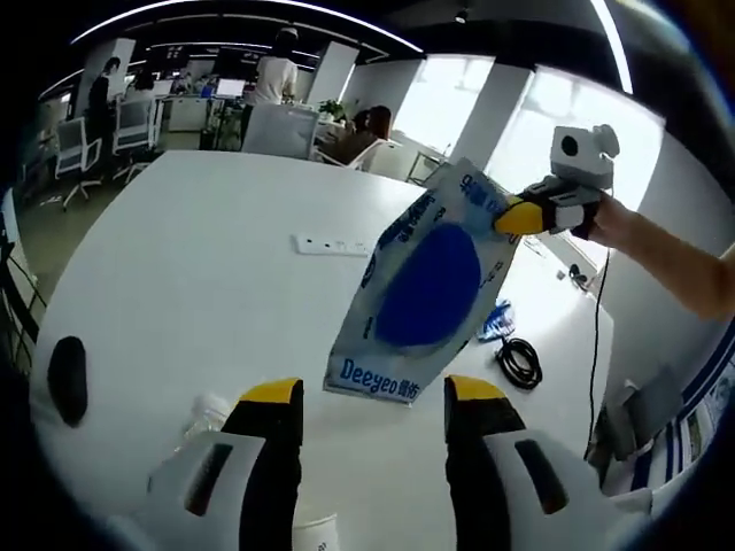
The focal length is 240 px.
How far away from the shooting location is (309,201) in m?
0.560

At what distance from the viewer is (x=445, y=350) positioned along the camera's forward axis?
0.221 m

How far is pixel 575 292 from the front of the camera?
3.248 feet

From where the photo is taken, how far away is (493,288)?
0.713 feet

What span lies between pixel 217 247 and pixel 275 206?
0.639ft

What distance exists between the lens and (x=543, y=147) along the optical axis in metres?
1.844

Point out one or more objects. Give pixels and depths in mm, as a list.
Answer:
- worktop [194, 277]: 263 mm
- blue-and-white tissue pack [427, 302]: 195 mm

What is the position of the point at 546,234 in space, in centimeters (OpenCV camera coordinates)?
(170.2, -38.6, 192.8)

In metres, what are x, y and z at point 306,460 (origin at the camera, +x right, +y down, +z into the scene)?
(-0.061, 0.168, 0.163)

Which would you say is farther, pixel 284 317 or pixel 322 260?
pixel 322 260

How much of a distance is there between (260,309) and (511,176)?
9.303 feet

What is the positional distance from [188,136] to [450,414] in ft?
17.449

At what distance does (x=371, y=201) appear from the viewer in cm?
71.0

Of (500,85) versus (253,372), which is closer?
(253,372)

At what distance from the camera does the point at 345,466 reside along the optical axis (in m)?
0.170

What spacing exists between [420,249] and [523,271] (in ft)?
2.641

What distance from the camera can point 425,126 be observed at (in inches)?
130.01

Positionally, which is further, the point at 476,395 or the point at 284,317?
the point at 284,317
